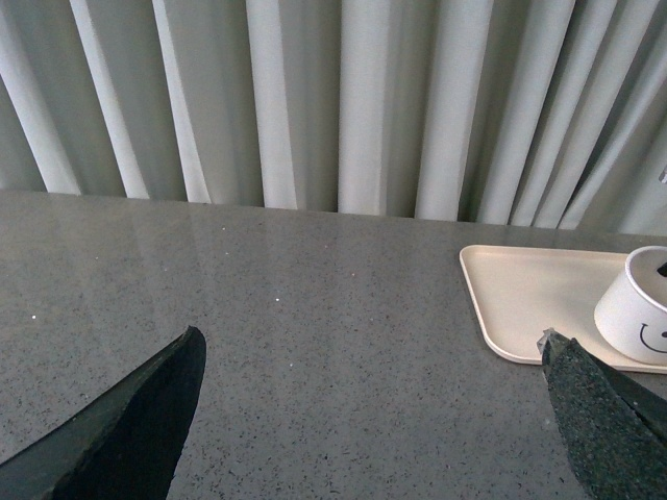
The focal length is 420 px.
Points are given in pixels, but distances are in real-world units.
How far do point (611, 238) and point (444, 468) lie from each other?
20.65 inches

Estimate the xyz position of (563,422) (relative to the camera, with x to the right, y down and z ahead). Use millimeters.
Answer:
(50, 36, 90)

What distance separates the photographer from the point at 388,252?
1.971 feet

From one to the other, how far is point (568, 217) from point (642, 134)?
0.151 m

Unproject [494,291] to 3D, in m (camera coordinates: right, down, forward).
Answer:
(0.205, 0.045, 0.526)

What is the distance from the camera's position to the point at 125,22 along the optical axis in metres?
0.586

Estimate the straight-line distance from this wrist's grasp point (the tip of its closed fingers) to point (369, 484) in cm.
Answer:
25.8

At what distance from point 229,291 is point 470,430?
312 mm

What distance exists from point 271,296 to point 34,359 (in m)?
0.249

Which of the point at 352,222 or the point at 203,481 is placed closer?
the point at 203,481

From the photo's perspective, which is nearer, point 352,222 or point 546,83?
point 546,83

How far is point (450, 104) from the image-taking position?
23.08 inches

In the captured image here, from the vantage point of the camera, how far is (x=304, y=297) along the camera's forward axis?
506 millimetres

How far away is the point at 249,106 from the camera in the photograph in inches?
25.98

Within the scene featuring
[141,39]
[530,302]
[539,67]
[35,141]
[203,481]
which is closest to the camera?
[203,481]

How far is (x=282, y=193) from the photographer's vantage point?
0.700m

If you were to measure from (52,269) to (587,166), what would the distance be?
0.789 m

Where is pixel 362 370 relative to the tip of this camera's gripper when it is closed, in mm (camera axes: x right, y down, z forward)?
(20, 91, 305)

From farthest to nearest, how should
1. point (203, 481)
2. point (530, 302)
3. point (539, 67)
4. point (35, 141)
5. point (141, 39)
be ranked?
point (35, 141), point (141, 39), point (539, 67), point (530, 302), point (203, 481)

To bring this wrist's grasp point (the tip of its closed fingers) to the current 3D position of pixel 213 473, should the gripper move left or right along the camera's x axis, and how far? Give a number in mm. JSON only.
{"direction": "left", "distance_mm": 100}

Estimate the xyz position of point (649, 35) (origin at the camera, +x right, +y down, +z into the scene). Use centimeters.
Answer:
(39.9, -27.7, 52.1)

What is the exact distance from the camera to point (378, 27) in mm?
536

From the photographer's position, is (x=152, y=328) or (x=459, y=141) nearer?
(x=152, y=328)

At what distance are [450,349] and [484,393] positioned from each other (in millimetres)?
60

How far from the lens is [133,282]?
527mm

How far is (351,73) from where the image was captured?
1.899 ft

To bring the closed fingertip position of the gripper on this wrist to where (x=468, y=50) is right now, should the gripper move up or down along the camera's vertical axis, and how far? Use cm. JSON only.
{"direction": "up", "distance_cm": 29.0}
